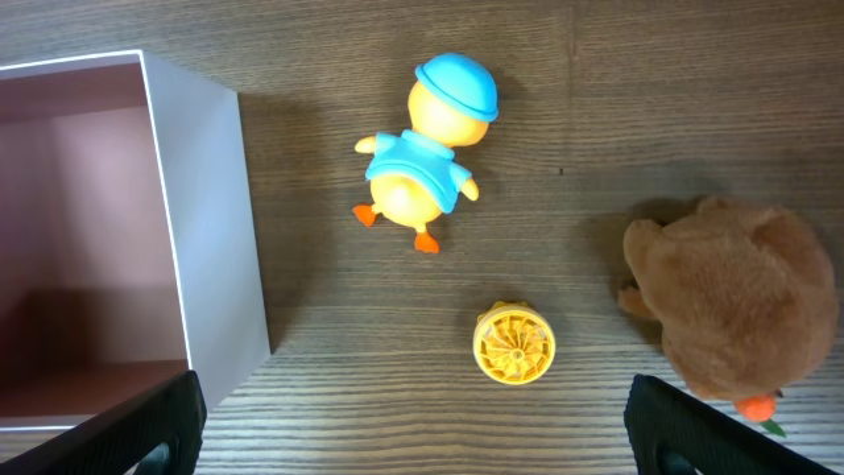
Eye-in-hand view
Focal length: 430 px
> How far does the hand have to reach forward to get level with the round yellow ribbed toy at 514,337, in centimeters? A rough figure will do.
15 centimeters
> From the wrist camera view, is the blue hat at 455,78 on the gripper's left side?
no
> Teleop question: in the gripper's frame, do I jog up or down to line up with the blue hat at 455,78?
up
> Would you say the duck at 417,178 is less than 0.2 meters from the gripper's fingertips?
yes
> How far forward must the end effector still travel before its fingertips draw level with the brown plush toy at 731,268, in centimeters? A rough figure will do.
11 centimeters
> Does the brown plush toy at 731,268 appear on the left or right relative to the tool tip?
right
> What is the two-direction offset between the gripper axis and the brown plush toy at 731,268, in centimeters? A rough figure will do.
right 15 centimeters and down 3 centimeters
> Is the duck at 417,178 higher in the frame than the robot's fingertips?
yes
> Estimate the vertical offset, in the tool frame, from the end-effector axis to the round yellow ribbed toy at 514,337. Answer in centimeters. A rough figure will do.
down 10 centimeters
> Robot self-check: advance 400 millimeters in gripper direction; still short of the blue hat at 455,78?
no
